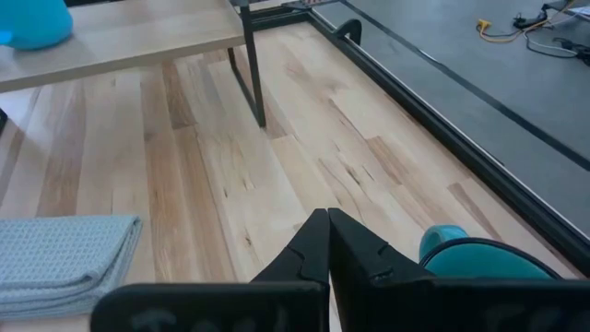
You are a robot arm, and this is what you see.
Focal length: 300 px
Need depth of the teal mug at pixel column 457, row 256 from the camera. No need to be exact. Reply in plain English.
Close to 0.22 meters.

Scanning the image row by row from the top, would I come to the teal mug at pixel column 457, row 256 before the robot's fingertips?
No.

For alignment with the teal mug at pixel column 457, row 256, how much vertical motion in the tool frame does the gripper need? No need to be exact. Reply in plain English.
Estimate: 0.09 meters down.

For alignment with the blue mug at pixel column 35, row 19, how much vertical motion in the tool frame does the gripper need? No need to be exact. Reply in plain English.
Looks like 0.09 meters up.

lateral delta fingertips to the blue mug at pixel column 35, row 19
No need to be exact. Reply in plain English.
0.29 meters to the left.

